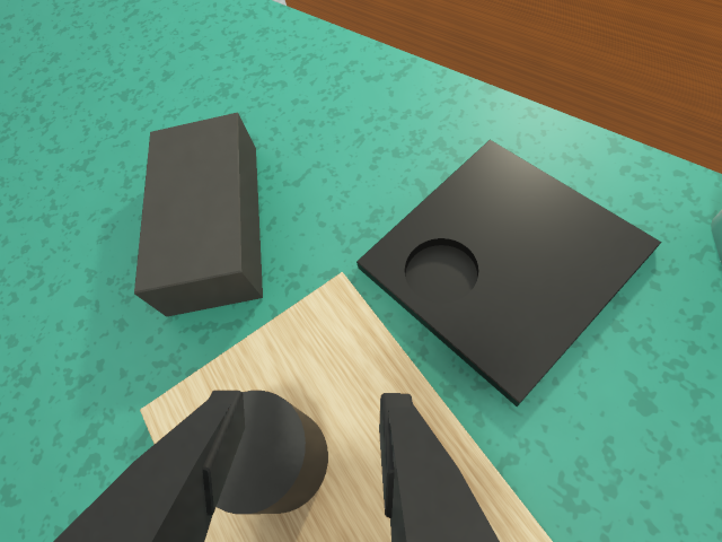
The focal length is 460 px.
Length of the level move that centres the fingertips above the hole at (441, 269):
0.101 m
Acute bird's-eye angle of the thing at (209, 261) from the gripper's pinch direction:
81 degrees
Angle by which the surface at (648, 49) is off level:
90 degrees
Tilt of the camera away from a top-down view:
28 degrees
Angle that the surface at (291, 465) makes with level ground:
0 degrees
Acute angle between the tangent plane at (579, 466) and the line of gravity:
90 degrees
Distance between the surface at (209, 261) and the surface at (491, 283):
0.150 m
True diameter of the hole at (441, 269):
0.040 m
